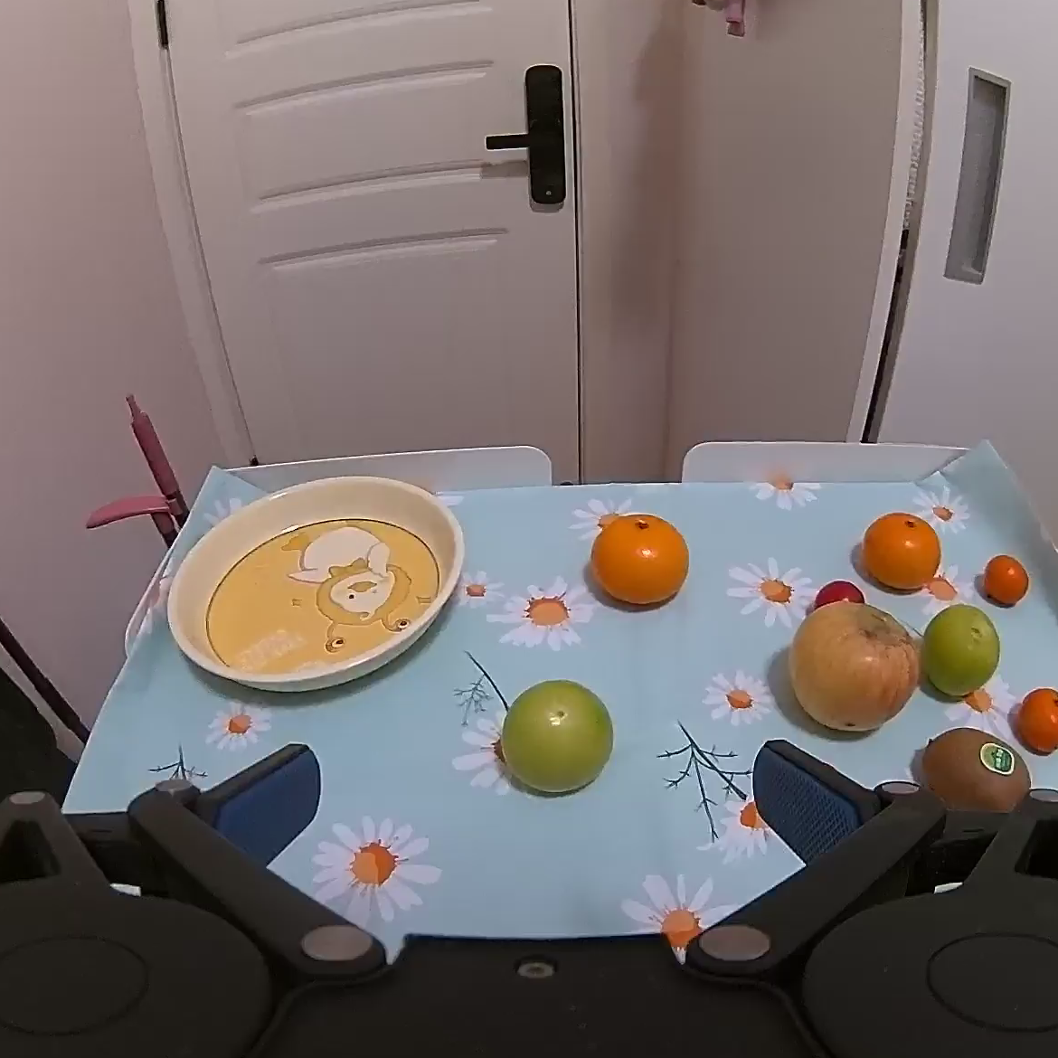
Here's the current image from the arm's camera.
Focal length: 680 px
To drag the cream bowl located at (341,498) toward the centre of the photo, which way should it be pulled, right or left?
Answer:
right
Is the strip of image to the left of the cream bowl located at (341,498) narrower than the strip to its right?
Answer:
yes
